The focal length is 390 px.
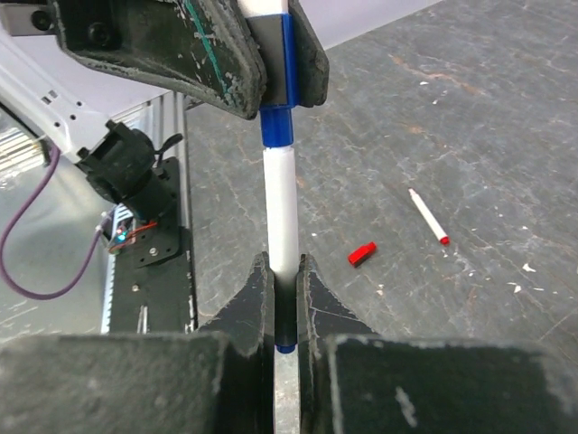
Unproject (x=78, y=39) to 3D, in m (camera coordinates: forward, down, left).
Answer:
(0.125, -0.057, 0.068)

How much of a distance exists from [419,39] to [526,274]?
1.416 ft

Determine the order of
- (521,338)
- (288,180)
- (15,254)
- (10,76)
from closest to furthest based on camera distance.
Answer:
(288,180) → (521,338) → (10,76) → (15,254)

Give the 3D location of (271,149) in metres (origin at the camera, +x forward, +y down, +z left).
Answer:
(0.113, -0.019, 0.005)

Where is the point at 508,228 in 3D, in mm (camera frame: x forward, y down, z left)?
(401, 12, -229)

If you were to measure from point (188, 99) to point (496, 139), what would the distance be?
56.1cm

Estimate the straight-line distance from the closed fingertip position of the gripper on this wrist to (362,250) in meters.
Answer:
0.293

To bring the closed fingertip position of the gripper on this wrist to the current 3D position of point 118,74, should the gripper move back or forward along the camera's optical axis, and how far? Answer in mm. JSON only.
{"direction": "back", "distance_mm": 27}

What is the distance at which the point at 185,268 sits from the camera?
1.664 ft

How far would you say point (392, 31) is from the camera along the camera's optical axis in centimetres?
66.4

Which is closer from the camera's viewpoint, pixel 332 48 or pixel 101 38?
pixel 101 38

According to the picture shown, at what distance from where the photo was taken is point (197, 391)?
3.2 centimetres

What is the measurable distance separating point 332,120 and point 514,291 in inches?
13.36

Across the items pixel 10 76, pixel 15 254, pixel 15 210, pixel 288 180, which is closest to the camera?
pixel 288 180

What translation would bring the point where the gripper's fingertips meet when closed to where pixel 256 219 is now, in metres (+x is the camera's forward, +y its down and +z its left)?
(0.370, -0.014, 0.044)

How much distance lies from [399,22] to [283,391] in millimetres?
734

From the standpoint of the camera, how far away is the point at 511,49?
0.550 meters

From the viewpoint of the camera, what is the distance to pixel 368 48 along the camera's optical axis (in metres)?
0.659

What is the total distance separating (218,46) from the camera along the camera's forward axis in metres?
0.096

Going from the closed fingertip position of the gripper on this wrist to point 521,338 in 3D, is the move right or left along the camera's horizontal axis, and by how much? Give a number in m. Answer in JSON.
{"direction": "right", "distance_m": 0.206}

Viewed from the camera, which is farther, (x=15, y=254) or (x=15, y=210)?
(x=15, y=210)

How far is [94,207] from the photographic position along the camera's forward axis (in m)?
0.643

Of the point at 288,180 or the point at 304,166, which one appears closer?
the point at 288,180

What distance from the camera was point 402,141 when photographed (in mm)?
516

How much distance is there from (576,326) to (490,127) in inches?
10.12

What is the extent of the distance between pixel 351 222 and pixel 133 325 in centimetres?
29.5

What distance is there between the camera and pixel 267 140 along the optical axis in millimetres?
112
